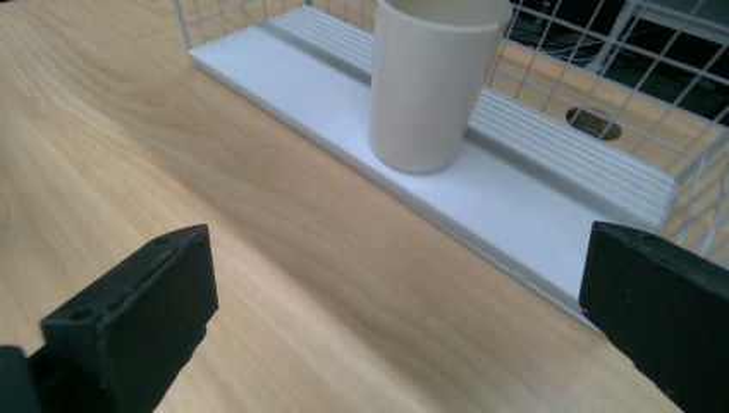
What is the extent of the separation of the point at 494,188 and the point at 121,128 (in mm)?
285

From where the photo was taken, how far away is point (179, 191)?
254 millimetres

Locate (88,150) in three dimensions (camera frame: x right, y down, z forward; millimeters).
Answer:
(-202, -41, 272)

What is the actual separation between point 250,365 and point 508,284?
0.506 feet

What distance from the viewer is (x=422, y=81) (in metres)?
0.20

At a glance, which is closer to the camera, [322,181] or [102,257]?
[102,257]

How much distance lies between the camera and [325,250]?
0.23m

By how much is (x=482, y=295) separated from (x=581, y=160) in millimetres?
141

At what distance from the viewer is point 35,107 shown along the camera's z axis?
0.978ft

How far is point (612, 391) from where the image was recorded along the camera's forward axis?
19.4 cm

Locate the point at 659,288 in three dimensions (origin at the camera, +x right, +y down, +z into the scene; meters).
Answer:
(0.053, 0.015, 0.066)

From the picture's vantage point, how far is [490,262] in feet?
0.77

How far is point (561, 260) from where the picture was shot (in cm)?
22.1

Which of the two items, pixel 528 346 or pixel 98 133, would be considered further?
pixel 98 133

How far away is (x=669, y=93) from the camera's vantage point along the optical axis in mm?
1688

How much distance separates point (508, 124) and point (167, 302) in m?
0.29

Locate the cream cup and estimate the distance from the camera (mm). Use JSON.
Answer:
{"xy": [435, 78], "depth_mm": 195}

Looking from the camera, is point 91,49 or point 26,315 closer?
point 26,315
